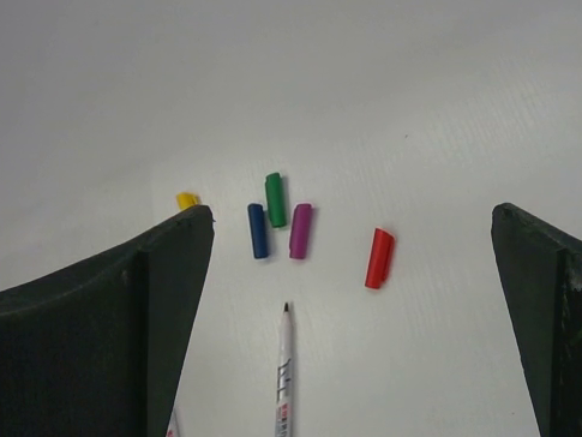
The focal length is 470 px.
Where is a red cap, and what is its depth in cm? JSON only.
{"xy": [383, 247], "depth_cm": 33.0}
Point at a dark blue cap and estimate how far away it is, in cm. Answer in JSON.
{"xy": [257, 221], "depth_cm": 36.1}
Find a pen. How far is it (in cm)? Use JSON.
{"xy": [287, 331], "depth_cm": 33.9}
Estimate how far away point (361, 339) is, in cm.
32.7
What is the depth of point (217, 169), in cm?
39.5
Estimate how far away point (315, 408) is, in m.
0.324
